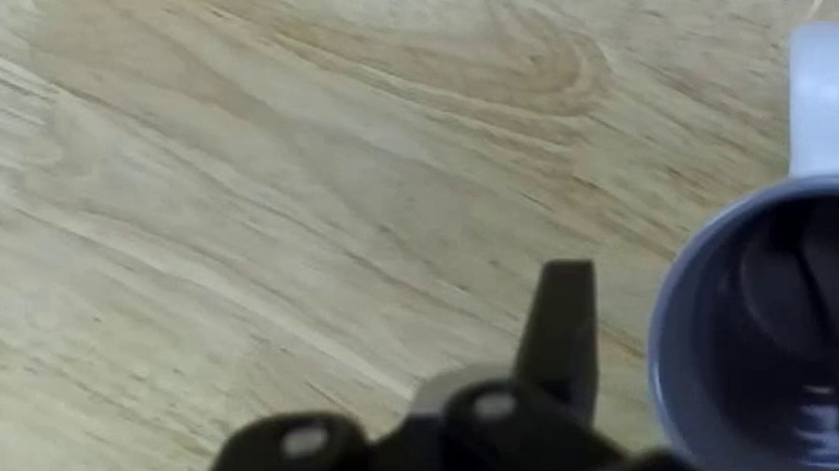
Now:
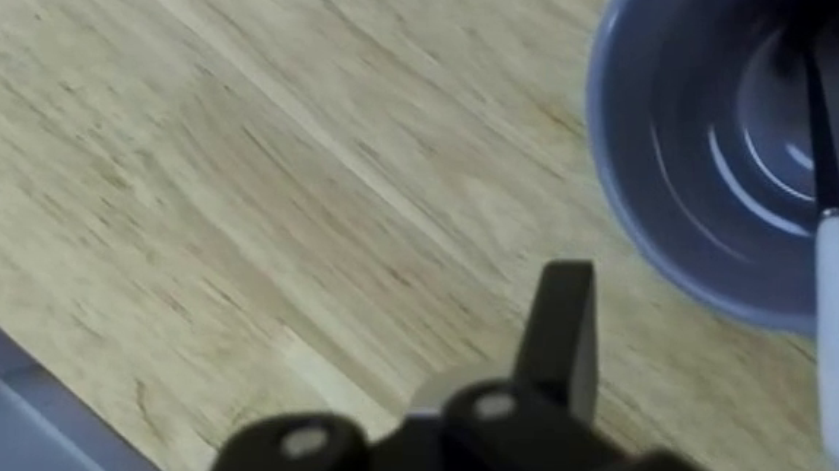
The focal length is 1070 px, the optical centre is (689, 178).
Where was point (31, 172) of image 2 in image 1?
[118, 458]
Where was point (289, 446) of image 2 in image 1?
on the gripper
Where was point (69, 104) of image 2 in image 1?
[141, 391]
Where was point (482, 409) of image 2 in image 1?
on the gripper
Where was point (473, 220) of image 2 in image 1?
hidden
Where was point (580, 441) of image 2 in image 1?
on the gripper
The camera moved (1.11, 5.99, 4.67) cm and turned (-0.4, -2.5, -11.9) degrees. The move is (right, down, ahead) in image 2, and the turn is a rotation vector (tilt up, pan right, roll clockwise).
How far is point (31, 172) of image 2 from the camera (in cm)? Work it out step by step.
In image 1: (118, 458)
Lens distortion: small
Without the rotation = (118, 458) rotated by (0.4, 2.5, 11.9) degrees = (134, 328)
Disparity in y = 328 − 172 = 156 px
Pixels from centre = 328 − 178 = 150 px
Depth = (focal length × move down − pixels from centre × move ahead) ÷ disparity = (1070 × 5.99 − 150 × 4.67) ÷ 156 = (6409.3 − 700.5) ÷ 156 = 5708.8 ÷ 156 = 36.6 cm
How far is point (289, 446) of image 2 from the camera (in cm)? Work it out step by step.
In image 1: it moves with the camera, so can't triangulate
Depth ≈ 10.5 cm
